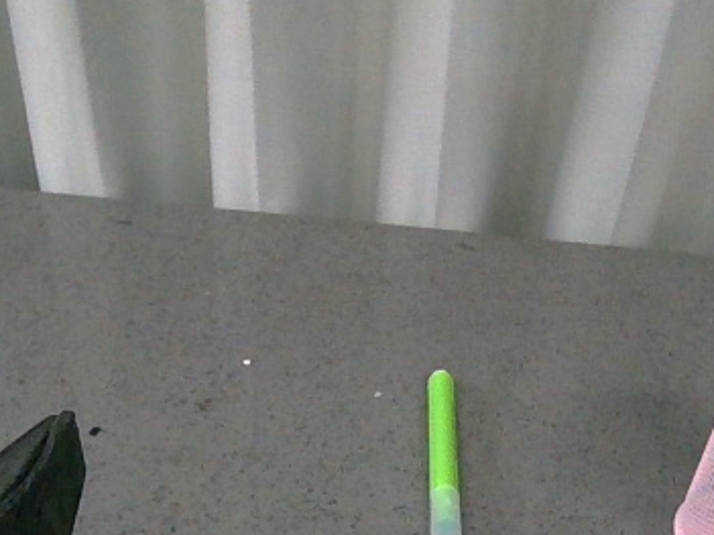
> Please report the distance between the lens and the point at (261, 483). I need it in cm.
43.0 cm.
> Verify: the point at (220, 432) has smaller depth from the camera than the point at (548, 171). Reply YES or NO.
YES.
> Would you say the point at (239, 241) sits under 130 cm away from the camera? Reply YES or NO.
YES.
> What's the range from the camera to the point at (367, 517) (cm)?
41.5 cm.
